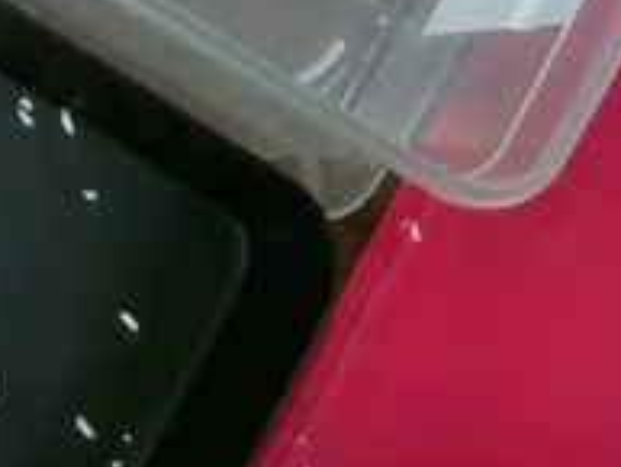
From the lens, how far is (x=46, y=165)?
27.9cm

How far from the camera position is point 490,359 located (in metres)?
0.333

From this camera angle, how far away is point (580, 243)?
0.344 meters

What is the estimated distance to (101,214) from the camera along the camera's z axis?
0.286 metres

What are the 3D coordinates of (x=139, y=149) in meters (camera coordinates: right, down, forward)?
(-0.048, -0.023, 0.286)

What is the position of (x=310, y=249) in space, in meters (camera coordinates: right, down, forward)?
(-0.001, 0.004, 0.276)

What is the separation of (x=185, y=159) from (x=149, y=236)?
0.082 ft

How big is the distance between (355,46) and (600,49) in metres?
0.099

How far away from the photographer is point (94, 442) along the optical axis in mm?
289

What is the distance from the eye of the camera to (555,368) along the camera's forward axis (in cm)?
34.2

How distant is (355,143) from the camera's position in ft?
0.676

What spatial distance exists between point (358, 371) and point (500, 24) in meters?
0.114

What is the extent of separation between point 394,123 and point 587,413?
0.406ft

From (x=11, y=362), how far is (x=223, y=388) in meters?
0.058

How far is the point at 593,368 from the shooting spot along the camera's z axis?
1.140ft

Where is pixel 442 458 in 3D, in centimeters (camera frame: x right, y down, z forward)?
(3.8, 6.6, 32.9)

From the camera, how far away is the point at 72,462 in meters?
0.287

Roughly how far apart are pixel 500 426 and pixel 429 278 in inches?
2.02
